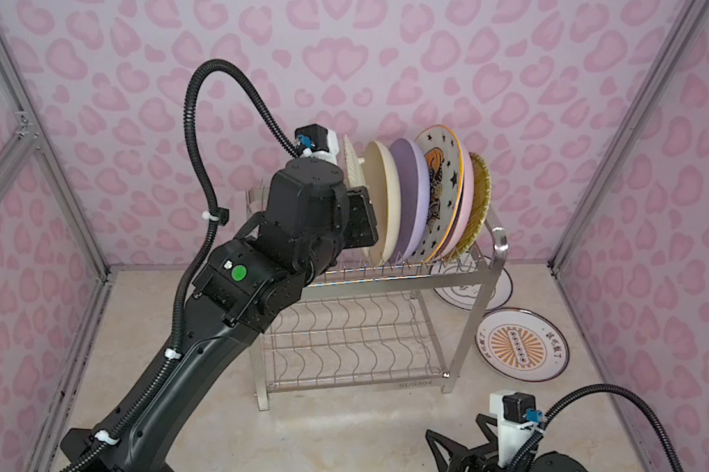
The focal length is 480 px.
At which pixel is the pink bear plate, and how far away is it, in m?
(468, 205), 0.677 m
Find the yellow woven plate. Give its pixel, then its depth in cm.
(486, 179), 70.1 cm
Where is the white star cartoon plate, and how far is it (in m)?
(442, 142), 0.729 m
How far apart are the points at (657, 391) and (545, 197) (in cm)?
47.7
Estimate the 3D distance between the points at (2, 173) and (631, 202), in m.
1.220
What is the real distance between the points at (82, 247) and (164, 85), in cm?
47.4
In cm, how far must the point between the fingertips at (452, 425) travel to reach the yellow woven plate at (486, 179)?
36.5
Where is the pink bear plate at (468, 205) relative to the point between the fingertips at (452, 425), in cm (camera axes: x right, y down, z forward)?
1.3, -31.9, -2.7
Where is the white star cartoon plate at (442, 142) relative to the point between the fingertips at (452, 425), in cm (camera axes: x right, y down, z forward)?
-0.9, -42.5, 2.5
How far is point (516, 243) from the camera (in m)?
1.218
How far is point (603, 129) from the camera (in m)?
0.987
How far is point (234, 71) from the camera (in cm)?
46.3
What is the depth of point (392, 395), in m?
0.991
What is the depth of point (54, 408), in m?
1.030
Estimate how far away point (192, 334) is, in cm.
44.0
